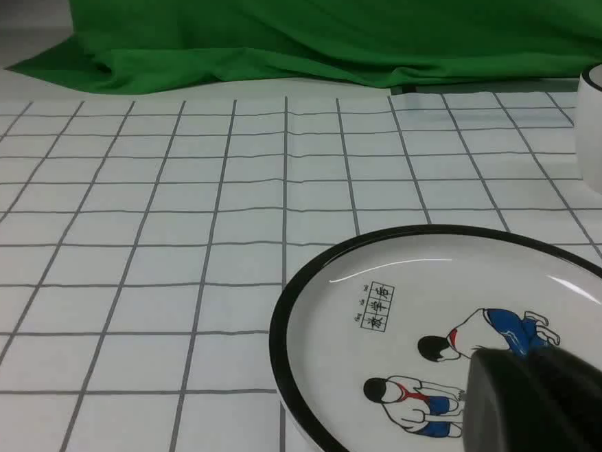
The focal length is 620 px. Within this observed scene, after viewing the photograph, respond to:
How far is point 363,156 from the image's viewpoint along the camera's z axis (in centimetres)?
48.9

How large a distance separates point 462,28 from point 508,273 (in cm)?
32.7

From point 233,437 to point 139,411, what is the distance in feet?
0.152

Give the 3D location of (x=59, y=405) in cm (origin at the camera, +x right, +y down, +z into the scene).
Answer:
(-11.1, 8.3, 28.2)

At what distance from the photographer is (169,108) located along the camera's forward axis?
22.20 inches

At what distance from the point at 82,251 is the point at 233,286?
0.102 m

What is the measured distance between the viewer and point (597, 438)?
0.296 ft

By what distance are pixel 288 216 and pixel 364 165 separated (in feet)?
0.303

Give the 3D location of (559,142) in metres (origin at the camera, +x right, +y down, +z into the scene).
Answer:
(0.207, -0.067, 0.508)

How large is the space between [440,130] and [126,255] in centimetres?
28.6

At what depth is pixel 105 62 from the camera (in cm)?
60.5

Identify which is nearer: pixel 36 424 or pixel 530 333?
pixel 36 424

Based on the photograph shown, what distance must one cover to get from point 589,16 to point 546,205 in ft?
0.830

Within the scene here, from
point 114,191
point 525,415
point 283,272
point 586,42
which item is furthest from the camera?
point 586,42

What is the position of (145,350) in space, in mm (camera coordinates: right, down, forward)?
(-79, 63, 311)

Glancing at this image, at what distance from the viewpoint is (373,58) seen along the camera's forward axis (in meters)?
0.604

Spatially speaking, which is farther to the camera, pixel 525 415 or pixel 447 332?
pixel 447 332

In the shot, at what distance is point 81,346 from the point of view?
31.3 centimetres

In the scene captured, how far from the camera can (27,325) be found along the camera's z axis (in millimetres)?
325

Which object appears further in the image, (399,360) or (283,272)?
(283,272)

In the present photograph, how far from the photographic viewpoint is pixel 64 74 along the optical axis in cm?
62.1

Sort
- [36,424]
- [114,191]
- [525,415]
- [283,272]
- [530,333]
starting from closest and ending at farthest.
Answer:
[525,415] < [36,424] < [530,333] < [283,272] < [114,191]

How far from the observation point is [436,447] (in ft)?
0.846
